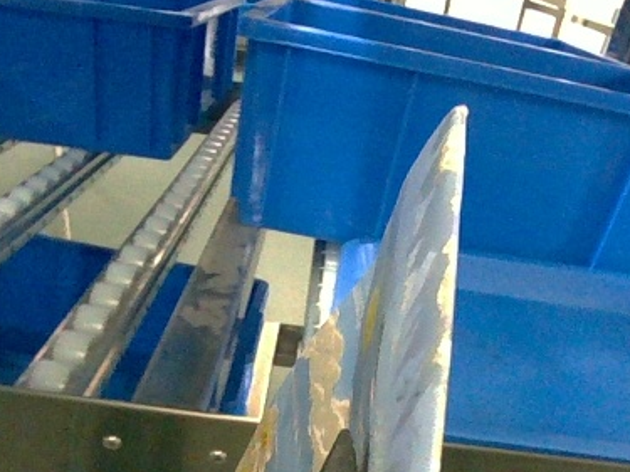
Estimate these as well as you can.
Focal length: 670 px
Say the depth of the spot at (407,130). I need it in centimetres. 49.4cm
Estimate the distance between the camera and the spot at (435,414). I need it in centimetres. 7.6cm
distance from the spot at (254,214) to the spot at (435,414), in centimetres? 46.4cm
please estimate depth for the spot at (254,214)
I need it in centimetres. 53.5cm
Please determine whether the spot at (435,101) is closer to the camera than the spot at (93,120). yes
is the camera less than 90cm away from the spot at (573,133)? yes
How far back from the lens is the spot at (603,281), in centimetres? 52.1cm
